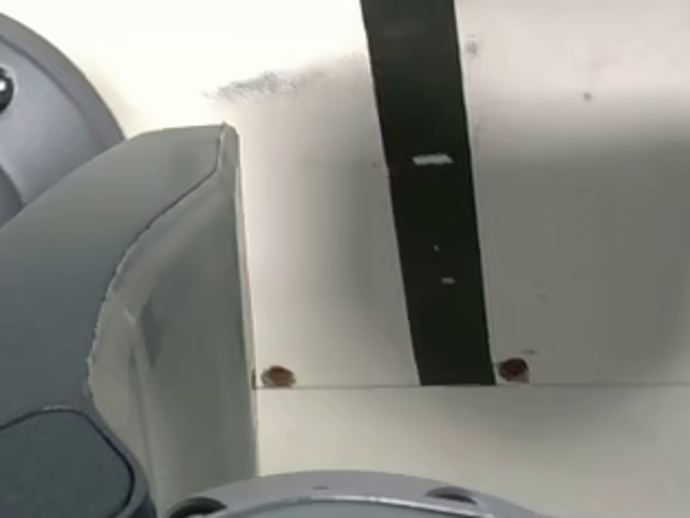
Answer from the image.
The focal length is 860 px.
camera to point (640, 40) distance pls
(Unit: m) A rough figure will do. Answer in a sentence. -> Relative to the camera, point (640, 40) sits at a depth of 0.19 meters.
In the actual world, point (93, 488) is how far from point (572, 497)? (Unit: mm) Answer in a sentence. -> distance from point (93, 488) to point (572, 497) is roughly 216 millimeters
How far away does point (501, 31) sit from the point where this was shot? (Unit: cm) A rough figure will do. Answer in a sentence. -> Point (501, 31) sits 19 centimeters from the camera.
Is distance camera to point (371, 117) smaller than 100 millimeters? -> No
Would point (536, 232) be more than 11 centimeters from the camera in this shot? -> Yes
